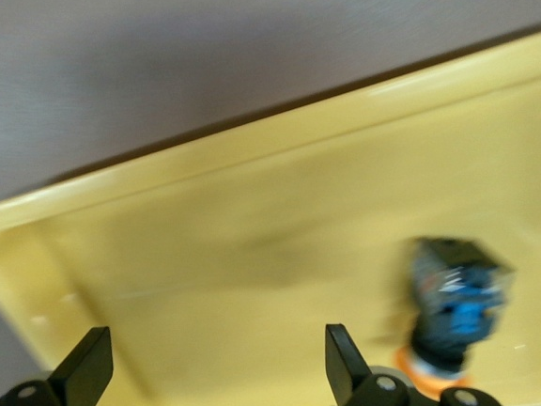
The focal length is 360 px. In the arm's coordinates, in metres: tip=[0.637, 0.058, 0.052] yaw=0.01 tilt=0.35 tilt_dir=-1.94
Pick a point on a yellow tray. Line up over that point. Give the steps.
Yellow tray: pixel (216, 248)
Where the gripper would land: (235, 261)
Error right in the picture ≈ -0.011 m
Error up in the picture ≈ 0.008 m
Picture right, in the arm's axes = (cos(yaw), sin(yaw)) = (cos(0.01), sin(0.01)) = (1.000, 0.010)
Picture up, in the arm's axes = (-sin(yaw), cos(yaw)) = (-0.010, 1.000)
Move = error right · picture right + error up · picture up = -0.011 · (1.000, 0.010) + 0.008 · (-0.010, 1.000) = (-0.011, 0.008) m
Target = tip + move = (0.637, 0.058) + (-0.011, 0.008) = (0.626, 0.066) m
Distance to move = √((-0.011)² + 0.008²) = 0.014 m
Lined up before moving (within 0.02 m)? 0.014 < 0.02, so yes
